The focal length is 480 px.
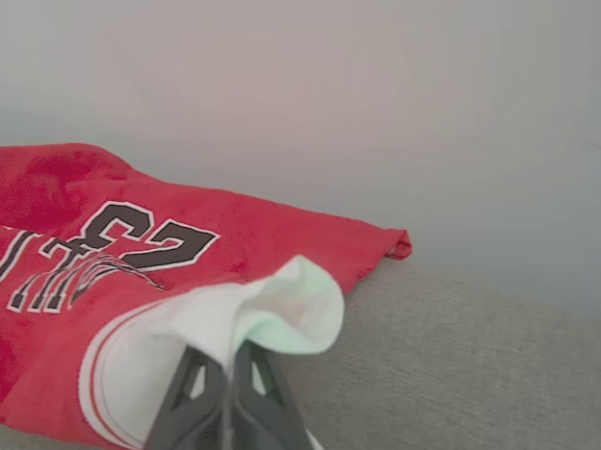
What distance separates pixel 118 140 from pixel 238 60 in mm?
186

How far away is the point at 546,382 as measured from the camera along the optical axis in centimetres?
24.7

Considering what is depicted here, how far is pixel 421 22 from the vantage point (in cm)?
34.9

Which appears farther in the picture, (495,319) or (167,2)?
(167,2)

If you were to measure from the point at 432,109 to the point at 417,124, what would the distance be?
1.7cm

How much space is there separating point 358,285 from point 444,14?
0.600 feet

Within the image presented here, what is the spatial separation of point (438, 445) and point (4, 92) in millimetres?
573

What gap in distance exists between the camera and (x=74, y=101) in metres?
0.499

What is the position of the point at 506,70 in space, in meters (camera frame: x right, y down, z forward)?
(0.133, -0.100, 0.353)

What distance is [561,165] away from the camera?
38.5cm

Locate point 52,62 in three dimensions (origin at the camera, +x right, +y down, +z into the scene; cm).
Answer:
(-25.1, -16.8, 47.2)

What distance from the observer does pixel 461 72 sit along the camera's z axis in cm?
36.2

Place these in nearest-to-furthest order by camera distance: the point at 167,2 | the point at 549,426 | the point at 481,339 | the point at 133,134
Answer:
the point at 549,426 < the point at 481,339 < the point at 167,2 < the point at 133,134

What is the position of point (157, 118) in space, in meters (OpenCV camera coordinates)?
(-0.143, -0.107, 0.476)

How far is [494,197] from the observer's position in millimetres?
419

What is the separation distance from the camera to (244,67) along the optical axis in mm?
411

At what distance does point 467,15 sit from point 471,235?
0.610 ft

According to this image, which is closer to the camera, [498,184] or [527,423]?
[527,423]

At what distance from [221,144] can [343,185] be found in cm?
12.4

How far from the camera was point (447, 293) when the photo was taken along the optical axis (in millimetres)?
300

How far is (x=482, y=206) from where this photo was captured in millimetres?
427

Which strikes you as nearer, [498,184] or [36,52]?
[498,184]

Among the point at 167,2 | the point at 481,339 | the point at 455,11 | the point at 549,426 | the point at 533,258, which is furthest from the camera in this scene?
the point at 533,258
